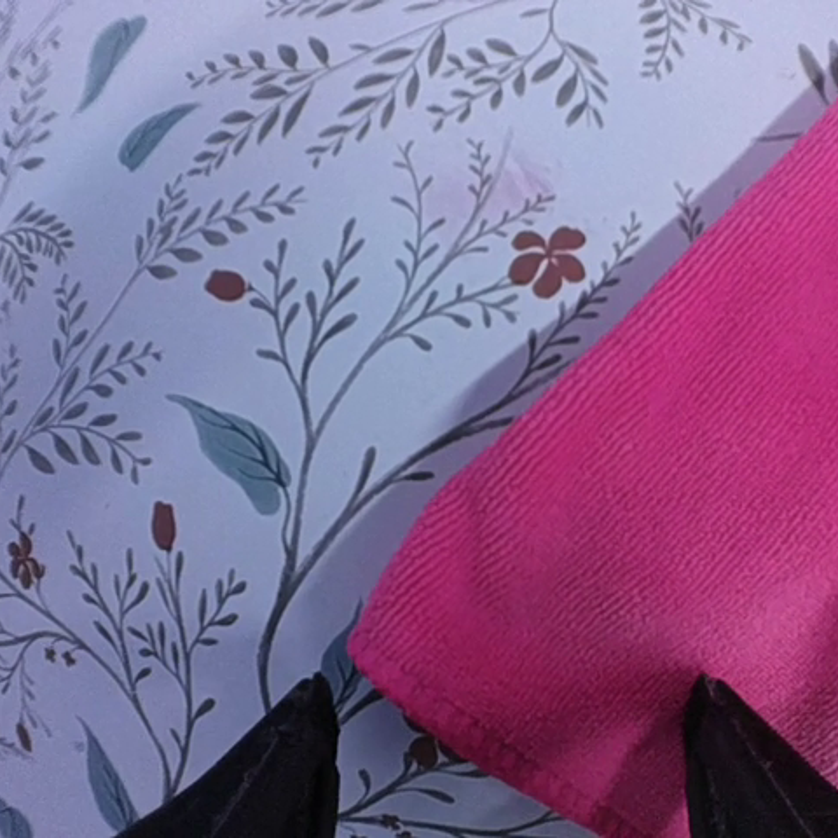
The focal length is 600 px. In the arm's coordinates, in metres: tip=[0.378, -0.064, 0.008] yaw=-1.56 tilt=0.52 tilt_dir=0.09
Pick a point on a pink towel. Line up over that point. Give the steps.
Pink towel: at (796, 487)
Going straight down, the gripper lands at: (511, 712)
Gap right in the picture ≈ 0.047 m
Gap up in the picture ≈ 0.038 m
Picture right, in the arm's axes = (cos(yaw), sin(yaw)) = (cos(-1.56), sin(-1.56)) = (0.011, -1.000)
Picture up, in the arm's axes = (-sin(yaw), cos(yaw)) = (1.000, 0.011)
Move = gap right × picture right + gap up × picture up = 0.047 × (0.011, -1.000) + 0.038 × (1.000, 0.011) = (0.039, -0.047) m
Target = tip + move = (0.378, -0.064) + (0.039, -0.047) = (0.417, -0.111) m
Length of the move = √(0.039² + (-0.047)²) = 0.061 m
Lined up before the move (within 0.02 m)? 0.061 ≥ 0.02, so no
